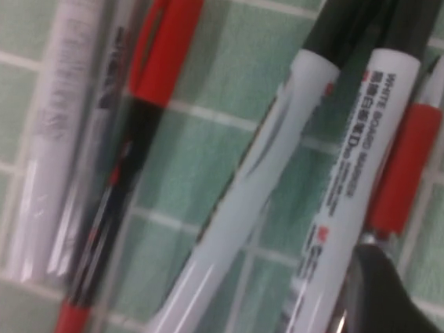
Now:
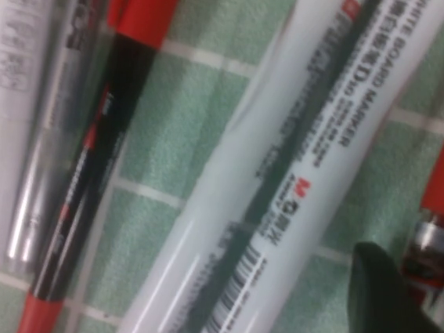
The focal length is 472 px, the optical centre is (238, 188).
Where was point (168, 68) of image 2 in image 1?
[173, 121]
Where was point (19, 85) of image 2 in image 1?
[62, 137]
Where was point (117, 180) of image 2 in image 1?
[133, 208]
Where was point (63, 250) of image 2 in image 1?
[91, 264]
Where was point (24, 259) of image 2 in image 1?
[61, 273]
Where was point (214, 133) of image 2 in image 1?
[208, 169]
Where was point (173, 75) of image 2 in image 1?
[177, 126]
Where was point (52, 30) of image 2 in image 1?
[87, 96]
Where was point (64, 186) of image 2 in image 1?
[93, 213]
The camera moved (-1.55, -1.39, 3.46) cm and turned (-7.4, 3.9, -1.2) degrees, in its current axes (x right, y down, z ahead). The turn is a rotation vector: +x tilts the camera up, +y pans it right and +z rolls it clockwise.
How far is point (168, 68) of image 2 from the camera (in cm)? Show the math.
Same point in image 1: (173, 121)
Lens distortion: small
Corrected for the turn = (173, 121) rotated by (7.4, -3.9, 1.2) degrees = (140, 54)
Parallax in x = 140 - 168 = -28 px
Pixels from centre = 140 - 238 = -98 px
Depth = (focal length * move right - pixels from centre * move ahead) / parallax = (472 * (-1.55) - (-98) * 3.46) / (-28) = (-731.6 - (-339.08)) / (-28) = -392.52 / (-28) = 14.0 cm
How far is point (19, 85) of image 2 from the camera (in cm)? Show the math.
Same point in image 1: (62, 137)
Lens distortion: small
Corrected for the turn = (62, 137) rotated by (7.4, -3.9, 1.2) degrees = (21, 67)
Parallax in y = 67 - 85 = -18 px
Pixels from centre = 67 - 188 = -121 px
Depth = (focal length * move down - pixels from centre * move ahead) / parallax = (472 * (-1.39) - (-121) * 3.46) / (-18) = (-656.08 - (-418.66)) / (-18) = -237.42 / (-18) = 13.2 cm
